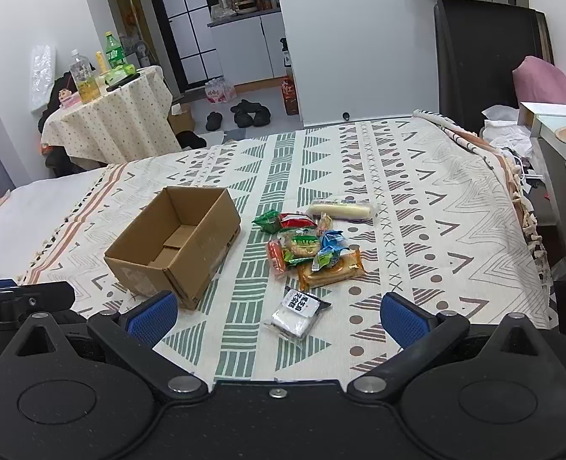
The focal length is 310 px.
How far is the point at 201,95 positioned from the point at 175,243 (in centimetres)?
282.7

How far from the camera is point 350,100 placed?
65.35 inches

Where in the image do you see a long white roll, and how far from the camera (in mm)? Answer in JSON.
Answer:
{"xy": [340, 208], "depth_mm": 542}

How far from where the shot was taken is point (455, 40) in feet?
2.027

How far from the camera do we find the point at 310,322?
39.9cm

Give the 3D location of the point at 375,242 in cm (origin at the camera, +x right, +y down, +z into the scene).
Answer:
(15.0, 2.1, 49.4)

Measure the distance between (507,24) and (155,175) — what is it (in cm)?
112.9

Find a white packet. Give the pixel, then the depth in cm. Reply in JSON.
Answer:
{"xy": [298, 312], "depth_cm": 40.1}

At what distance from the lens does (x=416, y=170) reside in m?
0.606

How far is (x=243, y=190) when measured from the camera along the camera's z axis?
69.8cm

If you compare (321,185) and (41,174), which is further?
(41,174)

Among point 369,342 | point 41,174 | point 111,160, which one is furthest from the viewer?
point 41,174

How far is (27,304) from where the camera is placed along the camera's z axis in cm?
12.3

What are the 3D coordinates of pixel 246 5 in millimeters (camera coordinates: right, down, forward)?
(-333, -2086, 2390)

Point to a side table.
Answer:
(551, 126)

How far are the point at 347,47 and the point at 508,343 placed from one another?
5.655ft

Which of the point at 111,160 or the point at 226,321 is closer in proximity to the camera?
the point at 226,321

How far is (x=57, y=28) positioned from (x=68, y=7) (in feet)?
0.534

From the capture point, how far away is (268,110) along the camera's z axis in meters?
2.104

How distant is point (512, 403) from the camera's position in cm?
4.2

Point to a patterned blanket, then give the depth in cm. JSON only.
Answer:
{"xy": [417, 209], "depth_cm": 52.0}
